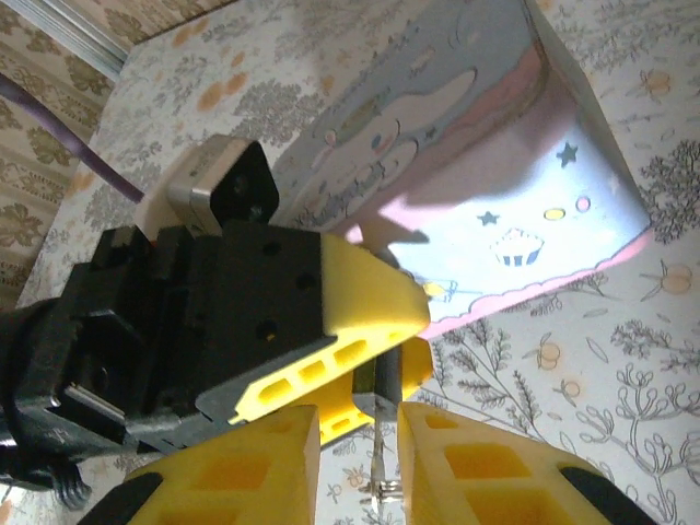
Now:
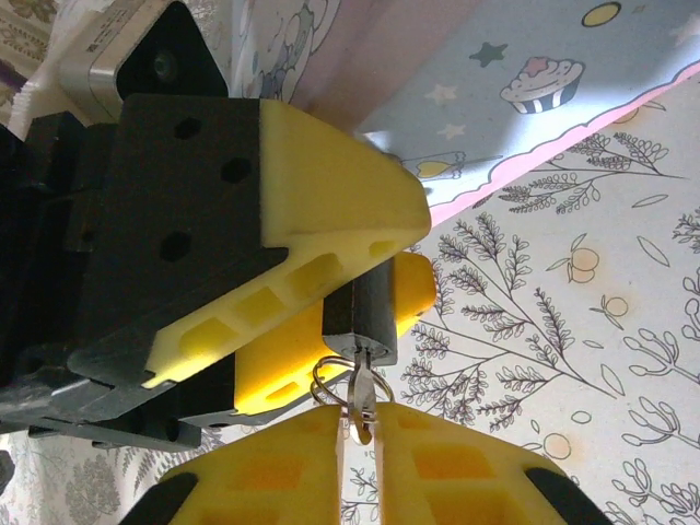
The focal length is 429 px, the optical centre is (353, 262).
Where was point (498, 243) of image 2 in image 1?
[487, 333]
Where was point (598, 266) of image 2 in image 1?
[559, 357]
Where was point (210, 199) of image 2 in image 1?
moved
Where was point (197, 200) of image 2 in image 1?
moved
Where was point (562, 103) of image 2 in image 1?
[528, 263]
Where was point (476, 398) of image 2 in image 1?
hidden
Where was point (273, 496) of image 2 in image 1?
on the gripper
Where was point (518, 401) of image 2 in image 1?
hidden
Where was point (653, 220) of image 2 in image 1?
[597, 327]
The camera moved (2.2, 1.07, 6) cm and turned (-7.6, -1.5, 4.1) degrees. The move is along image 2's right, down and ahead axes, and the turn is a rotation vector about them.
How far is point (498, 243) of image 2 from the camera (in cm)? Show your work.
Match in image 1: (487, 333)
Lens distortion: small
With the camera's turn undone = (487, 333) rotated by (7.6, 1.5, -4.1) degrees = (501, 266)
Parallax in y = 266 − 243 = 23 px
Pixels from centre = 266 − 262 = 4 px
Depth = (focal length × move down − pixels from centre × move ahead) / parallax = (429 × 1.07 − 4 × 6) / 23 = (459.03 − 24) / 23 = 435.03 / 23 = 18.9 cm
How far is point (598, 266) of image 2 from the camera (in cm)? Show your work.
Match in image 1: (559, 357)
Lens distortion: small
With the camera's turn undone = (559, 357) rotated by (7.6, 1.5, -4.1) degrees = (573, 284)
Parallax in x = 573 − 598 = -25 px
Pixels from centre = 573 − 353 = 220 px
Depth = (focal length × move right − pixels from centre × move ahead) / parallax = (429 × 2.2 − 220 × 6) / (-25) = (943.8 − 1320) / (-25) = -376.2 / (-25) = 15.0 cm
